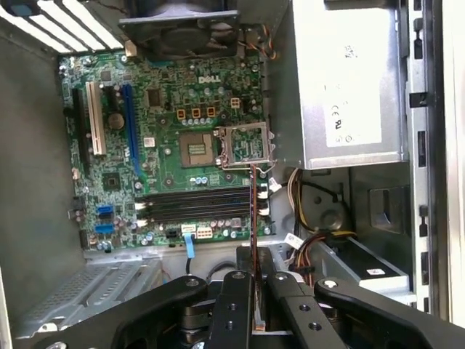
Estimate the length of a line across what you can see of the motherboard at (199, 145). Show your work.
True size ≈ 24.7 cm
Endpoints: (70, 154), (270, 141)
Apparent size = √((270 - 70)² + (154 - 141)²) = 200 px
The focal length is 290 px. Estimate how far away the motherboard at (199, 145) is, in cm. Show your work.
Distance from the camera = focal length · true size / apparent size = 290 · 24.7 / 200 = 35.8 cm
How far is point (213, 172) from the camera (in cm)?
36.2
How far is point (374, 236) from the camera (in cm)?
30.5
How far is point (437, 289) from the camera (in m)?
0.218
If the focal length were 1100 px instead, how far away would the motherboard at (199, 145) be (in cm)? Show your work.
Distance from the camera = focal length · true size / apparent size = 1100 · 24.7 / 200 = 135.8 cm
